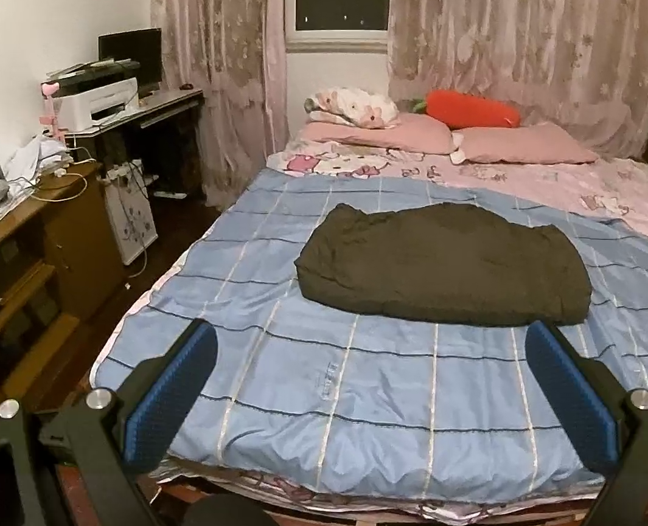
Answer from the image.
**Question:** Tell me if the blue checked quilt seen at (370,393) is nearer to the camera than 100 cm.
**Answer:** yes

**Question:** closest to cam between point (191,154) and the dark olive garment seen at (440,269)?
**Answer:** the dark olive garment seen at (440,269)

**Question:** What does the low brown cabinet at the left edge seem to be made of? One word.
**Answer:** wood

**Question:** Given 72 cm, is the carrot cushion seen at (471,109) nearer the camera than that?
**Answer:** no

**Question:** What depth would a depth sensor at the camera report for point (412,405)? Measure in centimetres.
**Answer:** about 54.5 cm

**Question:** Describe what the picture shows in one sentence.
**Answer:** A bedroom with a large bed where a folded dark cloth item lies on the covers between two gripper fingers, with a desk and some electronics along the left wall.

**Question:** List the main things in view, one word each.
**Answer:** bed, blanket, pillows, cushion, curtains, window, printer, monitor, desk, cabinet, gripper

